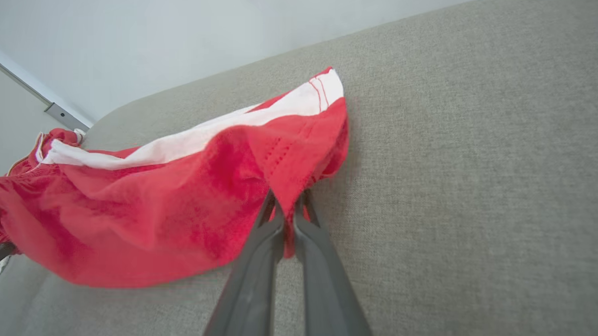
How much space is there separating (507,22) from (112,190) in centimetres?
31.4

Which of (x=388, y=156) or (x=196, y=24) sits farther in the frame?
(x=196, y=24)

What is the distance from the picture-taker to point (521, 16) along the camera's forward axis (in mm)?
173

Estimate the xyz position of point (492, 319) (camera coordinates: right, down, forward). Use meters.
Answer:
(0.071, 0.056, 0.088)

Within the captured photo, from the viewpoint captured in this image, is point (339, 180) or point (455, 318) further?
point (339, 180)

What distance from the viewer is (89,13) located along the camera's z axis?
1.645 ft

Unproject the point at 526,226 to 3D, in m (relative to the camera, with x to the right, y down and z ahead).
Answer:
(0.093, 0.024, 0.099)

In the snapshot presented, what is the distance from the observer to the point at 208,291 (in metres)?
0.14

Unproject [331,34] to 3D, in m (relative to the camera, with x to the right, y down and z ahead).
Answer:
(0.057, -0.234, 0.424)

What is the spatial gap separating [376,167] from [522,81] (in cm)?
9.8

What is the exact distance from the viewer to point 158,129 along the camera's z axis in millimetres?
298

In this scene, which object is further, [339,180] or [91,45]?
[91,45]

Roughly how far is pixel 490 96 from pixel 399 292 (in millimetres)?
122

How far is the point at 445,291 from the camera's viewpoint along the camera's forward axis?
9.8cm

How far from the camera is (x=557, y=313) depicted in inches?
3.21

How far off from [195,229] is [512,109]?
186mm

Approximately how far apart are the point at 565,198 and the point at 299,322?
0.13 meters

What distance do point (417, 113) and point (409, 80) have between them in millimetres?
35

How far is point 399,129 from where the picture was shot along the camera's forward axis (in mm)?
150

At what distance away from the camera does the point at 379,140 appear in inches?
5.93

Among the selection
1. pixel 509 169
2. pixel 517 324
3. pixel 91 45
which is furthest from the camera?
pixel 91 45

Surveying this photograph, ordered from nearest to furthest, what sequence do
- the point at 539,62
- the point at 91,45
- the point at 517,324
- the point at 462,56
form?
the point at 517,324, the point at 539,62, the point at 462,56, the point at 91,45

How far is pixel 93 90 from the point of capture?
0.72 metres
